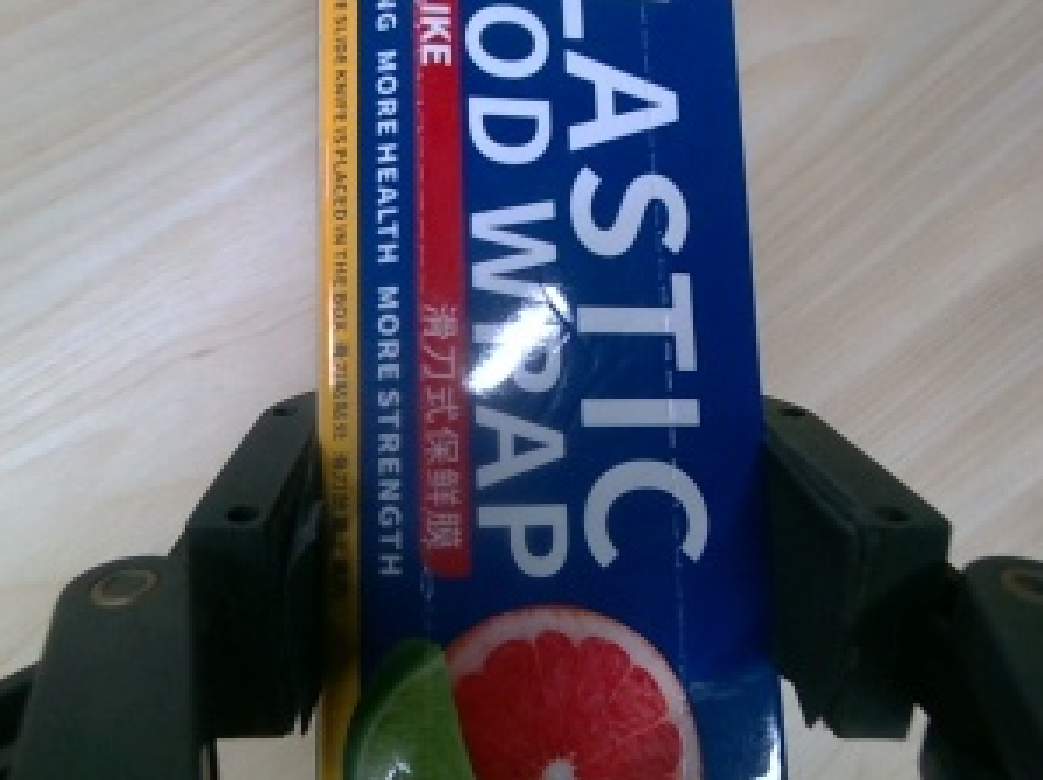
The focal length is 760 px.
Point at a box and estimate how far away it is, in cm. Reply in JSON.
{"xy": [554, 687], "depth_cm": 8.0}
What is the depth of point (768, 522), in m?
0.09
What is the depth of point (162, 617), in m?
0.06
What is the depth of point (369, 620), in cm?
8.2
